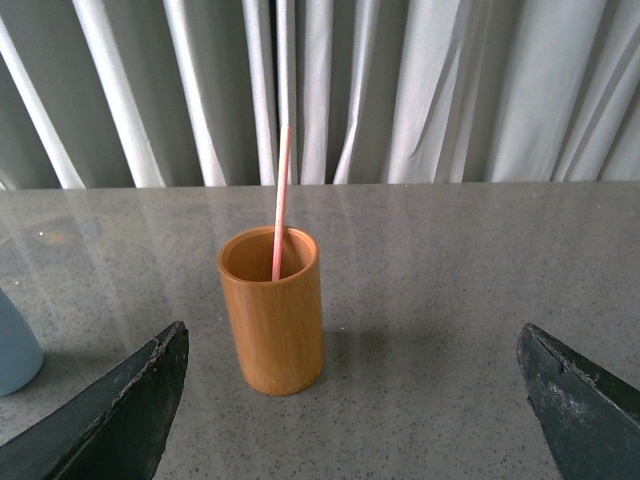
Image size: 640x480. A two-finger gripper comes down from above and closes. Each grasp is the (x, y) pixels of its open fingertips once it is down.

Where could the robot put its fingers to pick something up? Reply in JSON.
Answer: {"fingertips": [[216, 268], [322, 260]]}

